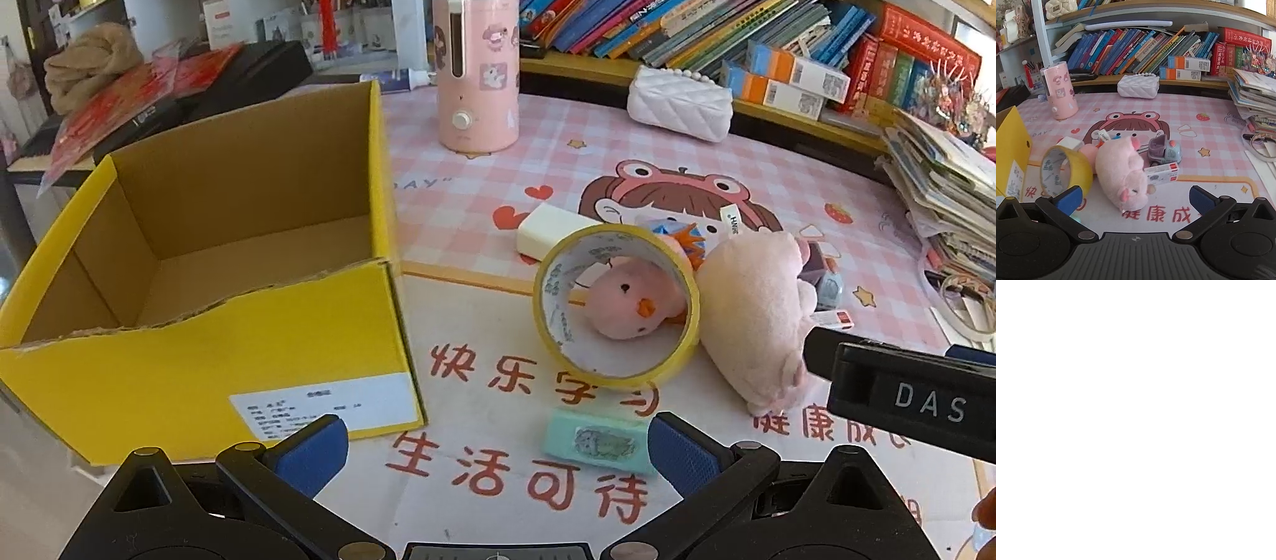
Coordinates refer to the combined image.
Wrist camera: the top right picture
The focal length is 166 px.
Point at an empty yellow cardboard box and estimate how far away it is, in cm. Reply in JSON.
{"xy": [996, 155], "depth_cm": 20.0}
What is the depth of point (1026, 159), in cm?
31.7
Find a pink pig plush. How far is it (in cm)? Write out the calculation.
Position in the image: (1121, 175)
Opposite edges: (1113, 139), (1130, 211)
Size in pixels = sqrt((1130 - 1113)^2 + (211 - 139)^2) = 74 px
Physical size ≈ 10.1 cm
Distance from the camera = focal length * physical size / size in pixels = 166 * 10.1 / 74 = 22.7 cm
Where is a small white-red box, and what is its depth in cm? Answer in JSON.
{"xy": [1162, 174], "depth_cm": 24.4}
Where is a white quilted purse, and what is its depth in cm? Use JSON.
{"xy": [1138, 86], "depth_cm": 46.0}
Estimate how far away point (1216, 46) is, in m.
0.44
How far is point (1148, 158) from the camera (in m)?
0.30
